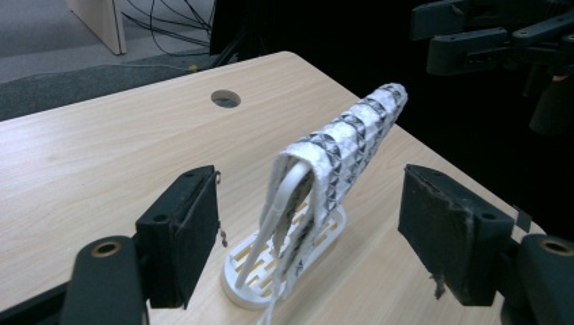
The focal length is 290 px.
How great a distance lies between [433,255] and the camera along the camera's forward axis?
0.265 feet

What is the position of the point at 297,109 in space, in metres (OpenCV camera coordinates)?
(0.018, -0.096, 0.525)

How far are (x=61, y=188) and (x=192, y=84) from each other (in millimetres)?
258

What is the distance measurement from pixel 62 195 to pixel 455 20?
401 millimetres

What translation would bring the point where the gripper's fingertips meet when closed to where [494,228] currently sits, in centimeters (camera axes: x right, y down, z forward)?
(3.6, 0.7, -4.9)

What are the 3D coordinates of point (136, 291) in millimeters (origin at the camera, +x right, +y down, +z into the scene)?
(-27, 23, 52)

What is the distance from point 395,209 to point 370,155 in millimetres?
232

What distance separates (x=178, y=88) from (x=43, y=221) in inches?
10.61

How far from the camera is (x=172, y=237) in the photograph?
6.6 cm

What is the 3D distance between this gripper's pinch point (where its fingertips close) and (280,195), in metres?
0.049

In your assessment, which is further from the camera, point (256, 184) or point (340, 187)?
point (256, 184)

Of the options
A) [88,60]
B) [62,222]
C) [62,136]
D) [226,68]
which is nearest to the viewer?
[62,222]

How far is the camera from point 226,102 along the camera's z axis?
507 millimetres

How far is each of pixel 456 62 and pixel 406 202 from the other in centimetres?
13.5

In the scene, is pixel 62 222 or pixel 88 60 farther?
pixel 88 60

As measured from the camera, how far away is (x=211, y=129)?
0.434 meters

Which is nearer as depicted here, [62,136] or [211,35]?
[62,136]

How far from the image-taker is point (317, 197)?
0.159 m

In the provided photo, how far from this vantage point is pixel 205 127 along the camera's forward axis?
0.432 m

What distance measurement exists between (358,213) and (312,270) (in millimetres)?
111

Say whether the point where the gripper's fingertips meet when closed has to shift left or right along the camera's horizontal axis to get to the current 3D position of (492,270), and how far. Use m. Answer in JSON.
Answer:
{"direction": "right", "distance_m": 0.038}

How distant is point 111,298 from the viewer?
51 millimetres

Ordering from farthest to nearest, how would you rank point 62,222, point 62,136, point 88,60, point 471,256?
1. point 88,60
2. point 62,136
3. point 62,222
4. point 471,256

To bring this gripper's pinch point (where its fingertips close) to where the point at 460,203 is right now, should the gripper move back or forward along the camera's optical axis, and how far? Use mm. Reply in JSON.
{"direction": "back", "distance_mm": 42}

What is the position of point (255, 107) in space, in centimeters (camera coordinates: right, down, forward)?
(-5.4, -9.3, 49.6)

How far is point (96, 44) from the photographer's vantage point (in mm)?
1555

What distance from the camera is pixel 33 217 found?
0.285 m
